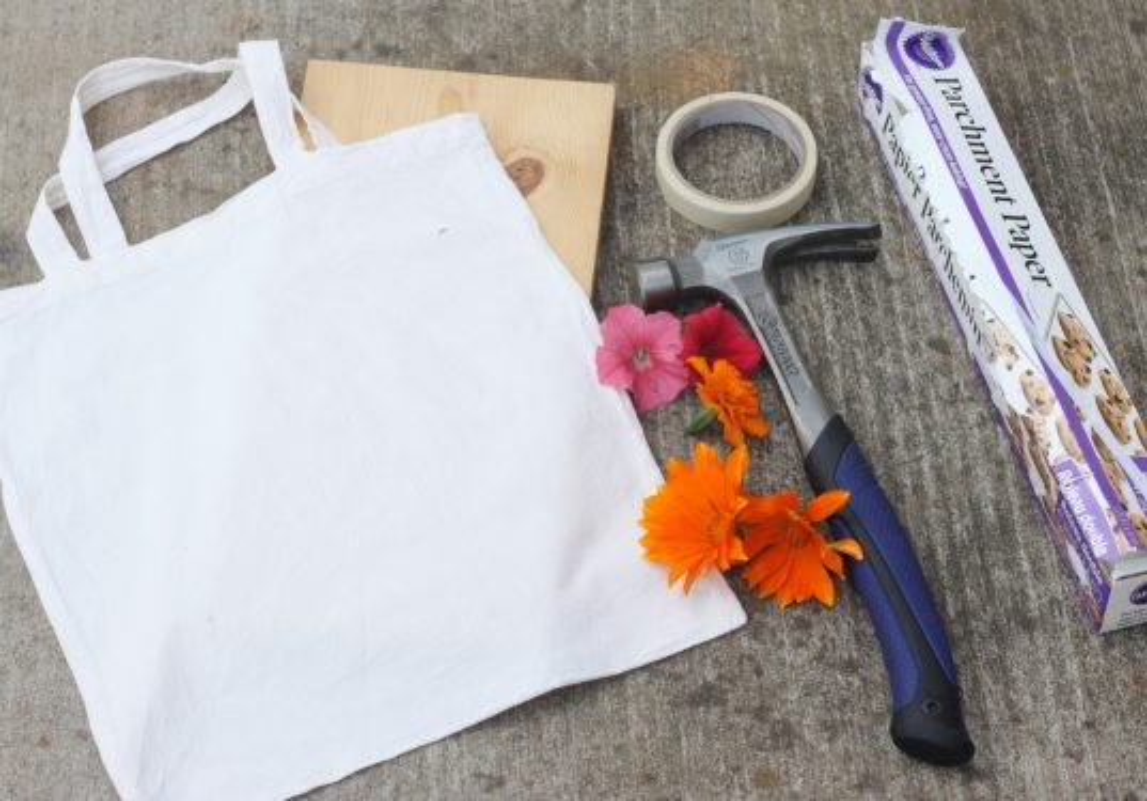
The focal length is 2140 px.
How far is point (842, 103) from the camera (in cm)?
141.9
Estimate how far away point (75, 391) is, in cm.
130.4
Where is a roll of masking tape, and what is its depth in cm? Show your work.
Pixel: (744, 116)
Edges: (658, 159), (814, 165)
Span in the image = √((814 − 658)² + (165 − 159)²) = 156 px
True span ≈ 9.9 cm
Depth = focal length × true span / span in the image = 2140 × 9.9 / 156 = 135.8 cm
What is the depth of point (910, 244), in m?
1.36
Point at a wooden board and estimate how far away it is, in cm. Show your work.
Pixel: (515, 129)
Edges: (310, 63), (603, 180)
Span in the image = √((603 − 310)² + (180 − 63)²) = 315 px
True span ≈ 20.7 cm
Depth = focal length × true span / span in the image = 2140 × 20.7 / 315 = 140.6 cm
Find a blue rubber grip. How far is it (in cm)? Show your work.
Pixel: (896, 603)
Edges: (831, 419), (951, 761)
Span in the image = √((951 − 831)² + (761 − 419)²) = 362 px
True span ≈ 20.4 cm
Depth = focal length × true span / span in the image = 2140 × 20.4 / 362 = 120.6 cm
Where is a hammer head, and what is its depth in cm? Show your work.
Pixel: (748, 259)
Edges: (637, 287), (878, 229)
Span in the image = √((878 − 637)² + (287 − 229)²) = 248 px
True span ≈ 15.3 cm
Depth = focal length × true span / span in the image = 2140 × 15.3 / 248 = 132.0 cm
